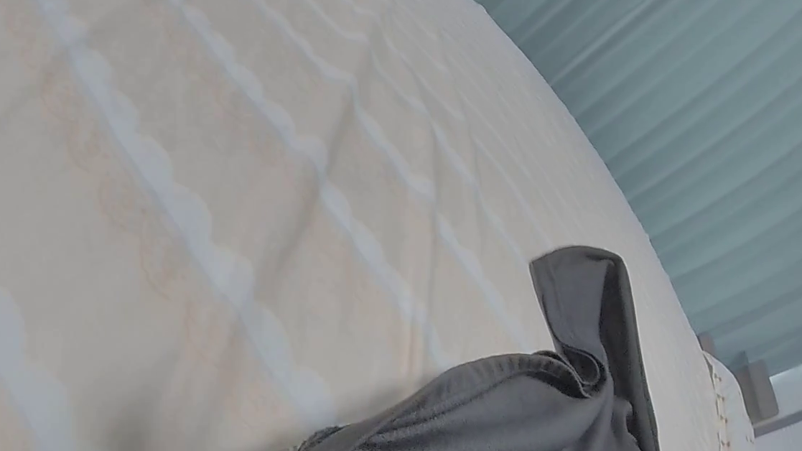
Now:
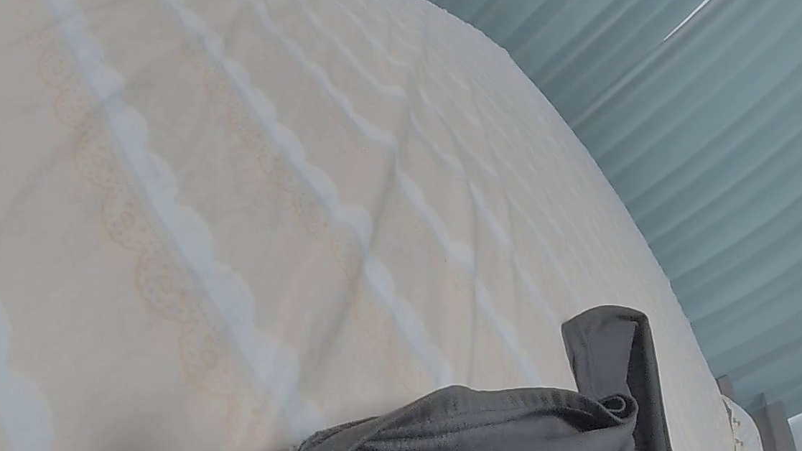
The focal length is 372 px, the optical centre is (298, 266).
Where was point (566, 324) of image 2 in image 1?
[534, 262]
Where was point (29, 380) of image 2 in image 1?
[1, 291]
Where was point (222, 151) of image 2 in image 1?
[181, 88]
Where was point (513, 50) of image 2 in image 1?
[490, 7]
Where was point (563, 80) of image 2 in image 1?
[544, 37]
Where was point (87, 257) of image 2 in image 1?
[54, 181]
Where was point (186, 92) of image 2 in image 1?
[147, 36]
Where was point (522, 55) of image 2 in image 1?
[500, 12]
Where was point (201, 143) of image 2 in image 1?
[161, 81]
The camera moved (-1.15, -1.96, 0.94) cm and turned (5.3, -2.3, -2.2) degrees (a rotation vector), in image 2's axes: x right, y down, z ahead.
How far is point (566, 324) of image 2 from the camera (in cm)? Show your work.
Match in image 1: (534, 262)
Lens distortion: too large to triangulate
Depth: about 25.8 cm
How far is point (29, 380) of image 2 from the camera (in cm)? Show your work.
Match in image 1: (1, 291)
Lens distortion: too large to triangulate
Depth: about 9.0 cm
